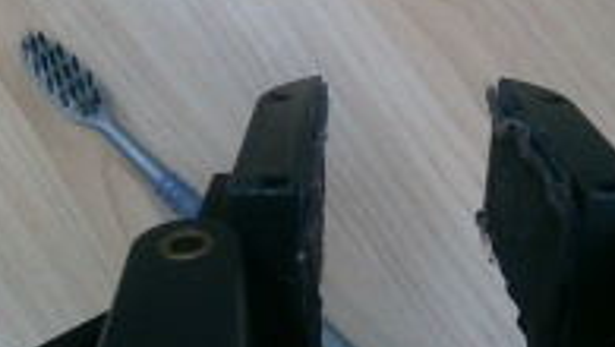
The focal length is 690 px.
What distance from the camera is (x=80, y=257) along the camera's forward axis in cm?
18.8

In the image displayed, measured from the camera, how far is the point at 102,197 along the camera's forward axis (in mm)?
194

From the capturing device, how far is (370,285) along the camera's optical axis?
20.6 cm

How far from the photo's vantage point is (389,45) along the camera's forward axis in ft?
0.754

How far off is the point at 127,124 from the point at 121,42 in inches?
1.04

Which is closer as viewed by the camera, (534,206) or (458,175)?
(534,206)

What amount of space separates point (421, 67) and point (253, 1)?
2.39 inches

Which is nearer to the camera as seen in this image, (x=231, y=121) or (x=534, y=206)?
(x=534, y=206)

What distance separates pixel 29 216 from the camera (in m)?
0.188

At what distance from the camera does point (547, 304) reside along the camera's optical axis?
81 mm

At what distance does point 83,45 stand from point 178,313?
159 mm

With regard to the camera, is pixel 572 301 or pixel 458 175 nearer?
pixel 572 301

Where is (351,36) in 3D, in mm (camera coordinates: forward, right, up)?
(227, 15, 46)

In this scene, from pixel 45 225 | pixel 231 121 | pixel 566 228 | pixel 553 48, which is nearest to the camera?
pixel 566 228

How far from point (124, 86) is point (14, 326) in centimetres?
7.1

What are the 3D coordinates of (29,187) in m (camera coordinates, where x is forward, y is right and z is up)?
(0.190, -0.075, -0.003)

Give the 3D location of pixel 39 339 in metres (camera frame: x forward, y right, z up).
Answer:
(0.181, -0.068, -0.042)

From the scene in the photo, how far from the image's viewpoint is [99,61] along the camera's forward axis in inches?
8.02

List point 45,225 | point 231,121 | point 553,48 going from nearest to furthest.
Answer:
point 45,225 < point 231,121 < point 553,48

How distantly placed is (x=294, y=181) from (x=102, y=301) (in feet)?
0.411

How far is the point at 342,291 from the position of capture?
0.204 metres

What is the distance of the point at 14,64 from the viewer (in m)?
0.197
